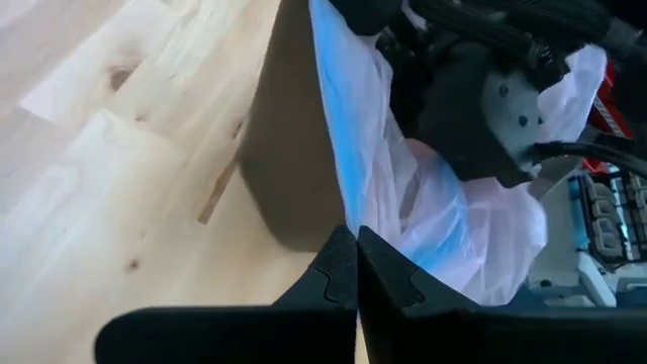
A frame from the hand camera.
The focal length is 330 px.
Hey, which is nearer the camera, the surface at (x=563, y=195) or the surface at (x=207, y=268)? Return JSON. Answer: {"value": "surface at (x=207, y=268)"}
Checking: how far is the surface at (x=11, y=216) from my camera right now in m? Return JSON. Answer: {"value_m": 0.240}
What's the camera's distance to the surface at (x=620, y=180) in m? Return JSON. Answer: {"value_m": 2.961}
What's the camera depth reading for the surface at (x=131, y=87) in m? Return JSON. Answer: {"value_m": 0.316}
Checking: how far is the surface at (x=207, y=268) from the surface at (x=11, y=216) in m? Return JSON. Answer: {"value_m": 0.152}
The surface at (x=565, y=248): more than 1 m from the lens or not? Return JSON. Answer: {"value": true}
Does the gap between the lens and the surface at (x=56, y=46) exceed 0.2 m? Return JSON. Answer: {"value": true}
